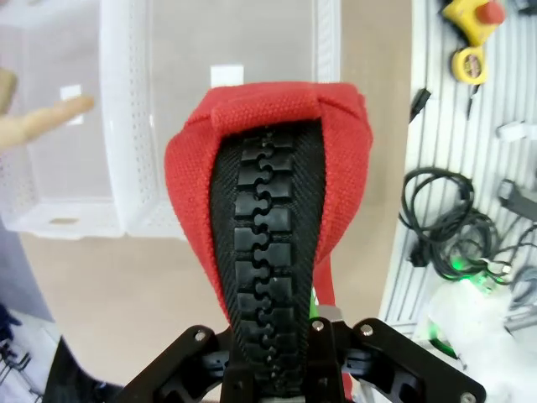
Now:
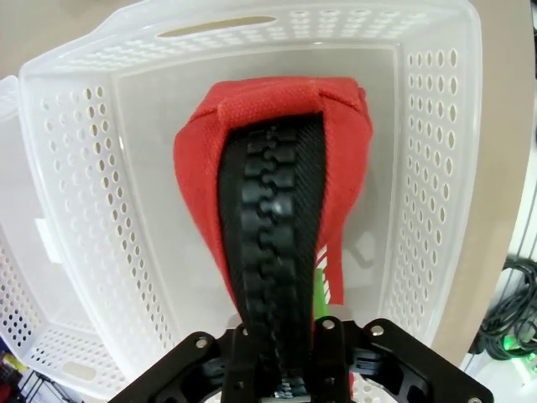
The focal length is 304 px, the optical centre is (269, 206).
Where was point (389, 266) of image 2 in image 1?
hidden
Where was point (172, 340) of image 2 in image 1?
[151, 181]
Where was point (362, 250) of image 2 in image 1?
hidden
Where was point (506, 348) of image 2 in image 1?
[455, 267]
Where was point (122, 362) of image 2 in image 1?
[114, 163]
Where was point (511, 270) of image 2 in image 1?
[444, 181]
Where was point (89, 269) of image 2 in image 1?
[113, 80]
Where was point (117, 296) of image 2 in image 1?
[123, 111]
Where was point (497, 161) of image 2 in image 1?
[384, 38]
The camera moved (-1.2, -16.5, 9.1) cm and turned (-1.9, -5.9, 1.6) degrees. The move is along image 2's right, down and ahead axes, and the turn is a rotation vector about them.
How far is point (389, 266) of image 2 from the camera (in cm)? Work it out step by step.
Match in image 1: hidden, so can't triangulate
Estimated depth ~ 20.9 cm
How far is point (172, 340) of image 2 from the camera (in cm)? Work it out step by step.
Match in image 1: (151, 181)
Lens distortion: too large to triangulate
Estimated depth ~ 26.1 cm
